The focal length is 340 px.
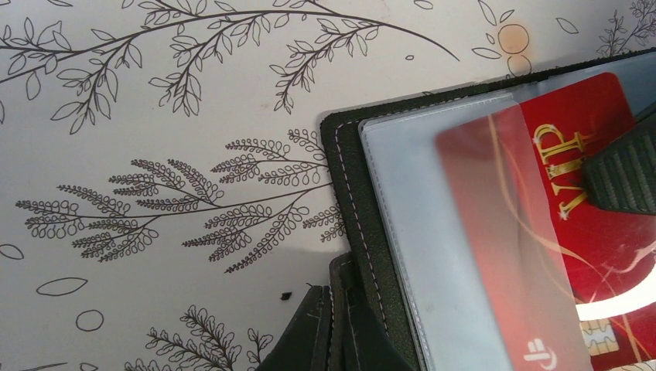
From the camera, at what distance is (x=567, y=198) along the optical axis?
0.10 metres

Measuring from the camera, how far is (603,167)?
94 mm

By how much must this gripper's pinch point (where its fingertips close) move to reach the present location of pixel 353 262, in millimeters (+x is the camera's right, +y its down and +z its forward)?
(5, -11, 4)

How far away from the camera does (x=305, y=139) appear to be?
10.1 cm

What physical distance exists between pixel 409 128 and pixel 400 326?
0.06 m

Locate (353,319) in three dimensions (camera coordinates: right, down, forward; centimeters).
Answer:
(0.5, 2.9, 7.1)

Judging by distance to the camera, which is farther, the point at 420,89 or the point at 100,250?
the point at 420,89

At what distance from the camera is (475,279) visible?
9.7 centimetres

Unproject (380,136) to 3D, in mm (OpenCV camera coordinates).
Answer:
(15, -14, 98)

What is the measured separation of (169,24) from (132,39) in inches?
0.43

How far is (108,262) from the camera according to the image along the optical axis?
88 mm

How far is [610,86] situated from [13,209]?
0.17 metres

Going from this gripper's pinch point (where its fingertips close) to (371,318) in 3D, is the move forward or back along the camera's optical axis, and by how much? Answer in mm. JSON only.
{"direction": "back", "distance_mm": 24}

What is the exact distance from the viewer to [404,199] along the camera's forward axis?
0.10 m

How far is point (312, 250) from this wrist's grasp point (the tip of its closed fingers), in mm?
17

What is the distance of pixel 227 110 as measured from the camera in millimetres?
97

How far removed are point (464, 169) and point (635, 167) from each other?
0.144 feet

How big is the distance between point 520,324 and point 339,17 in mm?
109

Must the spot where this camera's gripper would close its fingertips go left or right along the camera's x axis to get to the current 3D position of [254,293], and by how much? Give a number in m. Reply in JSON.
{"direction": "left", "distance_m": 0.023}

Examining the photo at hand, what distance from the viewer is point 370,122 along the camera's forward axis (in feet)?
0.33

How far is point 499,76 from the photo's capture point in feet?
0.38

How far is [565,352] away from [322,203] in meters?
0.09

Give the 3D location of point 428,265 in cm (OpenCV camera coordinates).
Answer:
(2.9, 2.3, 9.7)
